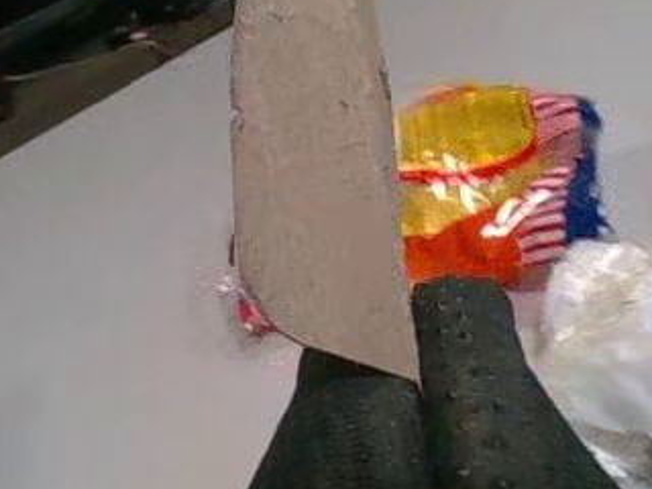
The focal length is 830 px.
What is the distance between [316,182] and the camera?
8.3cm

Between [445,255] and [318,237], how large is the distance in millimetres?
170

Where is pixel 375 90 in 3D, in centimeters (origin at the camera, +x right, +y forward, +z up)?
(0.5, 9.6, 1.7)

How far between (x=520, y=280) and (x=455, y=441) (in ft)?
0.574

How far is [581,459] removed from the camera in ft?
0.216

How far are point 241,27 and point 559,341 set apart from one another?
12.4 cm

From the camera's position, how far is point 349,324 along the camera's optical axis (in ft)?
0.248

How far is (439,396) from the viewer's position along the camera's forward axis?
0.072 meters

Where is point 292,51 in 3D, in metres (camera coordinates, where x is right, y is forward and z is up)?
(-0.004, 0.092, 0.021)

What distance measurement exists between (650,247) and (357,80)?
17.4cm

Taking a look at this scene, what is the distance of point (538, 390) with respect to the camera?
0.074 meters

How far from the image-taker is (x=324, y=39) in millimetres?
95

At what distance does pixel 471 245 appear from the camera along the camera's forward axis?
24.0 cm

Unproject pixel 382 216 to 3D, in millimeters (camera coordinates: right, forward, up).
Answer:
(5, 84, 3)

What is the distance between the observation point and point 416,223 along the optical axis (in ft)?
0.863

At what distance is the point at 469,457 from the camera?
0.064m

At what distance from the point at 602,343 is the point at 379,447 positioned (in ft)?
0.401
